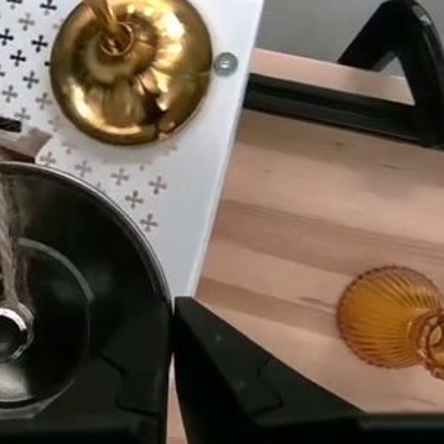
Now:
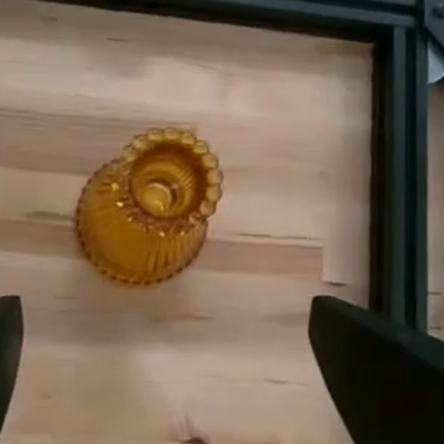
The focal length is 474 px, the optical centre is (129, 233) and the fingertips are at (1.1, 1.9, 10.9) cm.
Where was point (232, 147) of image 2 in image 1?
out of view
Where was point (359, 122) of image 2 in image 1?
out of view
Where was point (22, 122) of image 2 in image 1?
[305, 226]
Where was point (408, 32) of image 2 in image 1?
out of view
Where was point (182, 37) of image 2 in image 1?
out of view
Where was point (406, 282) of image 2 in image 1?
out of view
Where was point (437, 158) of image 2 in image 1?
out of view
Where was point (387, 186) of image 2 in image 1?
out of view
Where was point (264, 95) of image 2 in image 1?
out of view
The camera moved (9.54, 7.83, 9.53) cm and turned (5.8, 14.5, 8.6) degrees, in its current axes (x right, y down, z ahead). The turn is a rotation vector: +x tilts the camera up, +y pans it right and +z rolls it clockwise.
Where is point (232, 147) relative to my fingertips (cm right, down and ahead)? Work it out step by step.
Same point in image 1: out of view, so can't triangulate
Estimated depth: about 26.6 cm
Right of the camera = (x - centre x) * depth / focal length = (232 - 129) * 26.6 / 474 = 5.8 cm
Down from the camera = (y - centre y) * depth / focal length = (147 - 233) * 26.6 / 474 = -4.8 cm
Offset = (right, down, depth) - fingertips = (5.8, -4.8, 26.6) - (1.1, 1.9, 10.9) = (4.7, -6.7, 15.7) cm
If I closed now, would that point be between the fingertips? no
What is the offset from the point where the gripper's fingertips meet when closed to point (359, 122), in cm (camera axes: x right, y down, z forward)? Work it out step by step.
Same point in image 1: out of view, so can't triangulate
Estimated depth: about 27.5 cm
Right of the camera: about 13.5 cm
Down from the camera: about -6.5 cm
Offset = (right, down, depth) - fingertips = (13.5, -6.5, 27.5) - (1.1, 1.9, 10.9) = (12.4, -8.4, 16.6) cm
If I closed now, would that point be between the fingertips? no
